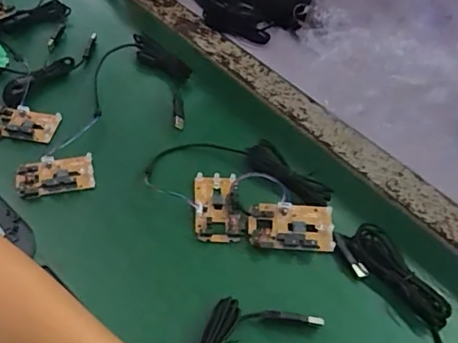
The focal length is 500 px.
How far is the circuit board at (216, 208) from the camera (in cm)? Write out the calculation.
Edge pixels: (217, 173), (217, 243)
Physical span ≈ 7.0 cm
Span in the image = 243 - 173 = 70 px
Depth = focal length × physical span / span in the image = 500 × 7.0 / 70 = 50.0 cm
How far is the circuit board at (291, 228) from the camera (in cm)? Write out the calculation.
Edge pixels: (247, 224), (333, 230)
Physical span ≈ 8.2 cm
Span in the image = √((333 - 247)² + (230 - 224)²) = 86 px
Depth = focal length × physical span / span in the image = 500 × 8.2 / 86 = 47.7 cm
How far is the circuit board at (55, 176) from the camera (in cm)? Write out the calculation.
Edge pixels: (14, 181), (93, 169)
Physical span ≈ 8.3 cm
Span in the image = √((93 - 14)² + (181 - 169)²) = 80 px
Depth = focal length × physical span / span in the image = 500 × 8.3 / 80 = 51.9 cm
